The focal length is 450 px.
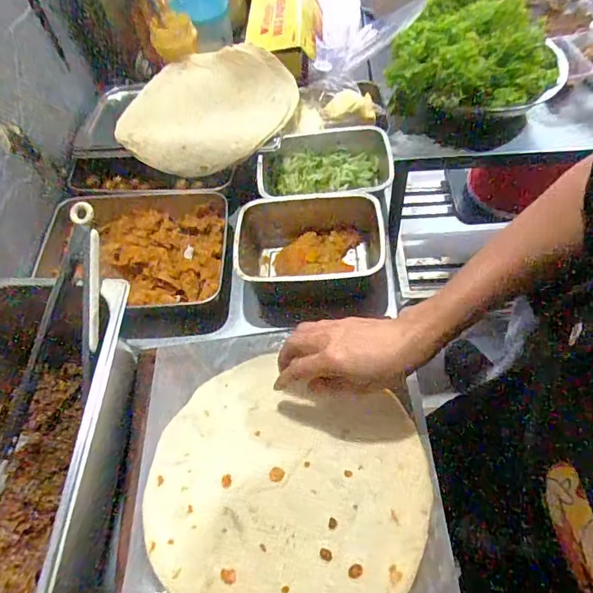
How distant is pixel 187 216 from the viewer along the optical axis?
2.226 ft

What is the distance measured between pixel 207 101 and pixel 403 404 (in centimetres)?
57.6

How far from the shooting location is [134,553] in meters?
0.442

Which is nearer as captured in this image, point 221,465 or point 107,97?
point 221,465

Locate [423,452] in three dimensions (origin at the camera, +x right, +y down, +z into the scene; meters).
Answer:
(0.125, 0.153, 0.445)

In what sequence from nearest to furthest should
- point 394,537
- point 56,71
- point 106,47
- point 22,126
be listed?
point 394,537, point 22,126, point 56,71, point 106,47

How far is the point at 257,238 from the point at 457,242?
1188mm

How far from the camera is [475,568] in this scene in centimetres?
40.3

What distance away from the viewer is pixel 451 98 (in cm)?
67.9

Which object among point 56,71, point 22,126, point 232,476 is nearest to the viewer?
point 232,476

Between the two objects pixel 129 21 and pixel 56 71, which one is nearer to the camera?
pixel 56 71

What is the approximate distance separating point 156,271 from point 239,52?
398 millimetres

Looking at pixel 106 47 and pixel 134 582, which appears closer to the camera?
pixel 134 582

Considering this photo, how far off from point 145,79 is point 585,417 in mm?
831

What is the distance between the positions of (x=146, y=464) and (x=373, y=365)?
27.2cm

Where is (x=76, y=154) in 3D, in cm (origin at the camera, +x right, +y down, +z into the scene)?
(-33.4, -21.6, 68.9)

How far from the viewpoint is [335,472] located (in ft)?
1.468

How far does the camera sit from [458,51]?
663mm

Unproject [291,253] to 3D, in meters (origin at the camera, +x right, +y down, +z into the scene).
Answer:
(-0.006, -0.059, 0.620)

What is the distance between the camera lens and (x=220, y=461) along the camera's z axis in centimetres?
46.4

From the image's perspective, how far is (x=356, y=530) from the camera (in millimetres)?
420

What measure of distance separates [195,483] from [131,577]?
0.320 feet

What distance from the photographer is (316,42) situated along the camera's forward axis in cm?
82.5
